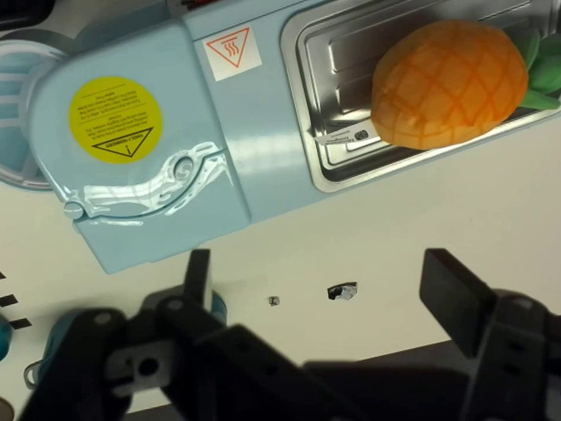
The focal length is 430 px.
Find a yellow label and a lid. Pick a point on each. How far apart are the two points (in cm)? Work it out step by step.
Yellow label: at (115, 120), depth: about 30.7 cm
Lid: at (178, 105), depth: about 30.8 cm
Gap in the image plane: about 4.6 cm
Depth gap = 30.8 - 30.7 = 0.1 cm
Total distance = sqrt(gap in the image plane^2 + depth gap^2) = sqrt(4.6^2 + 0.1^2) = 4.6 cm
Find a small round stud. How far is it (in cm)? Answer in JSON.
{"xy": [73, 210], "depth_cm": 34.1}
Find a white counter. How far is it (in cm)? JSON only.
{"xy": [371, 233], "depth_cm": 66.3}
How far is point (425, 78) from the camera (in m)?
0.266
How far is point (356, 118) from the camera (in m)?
0.343
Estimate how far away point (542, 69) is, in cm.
30.1
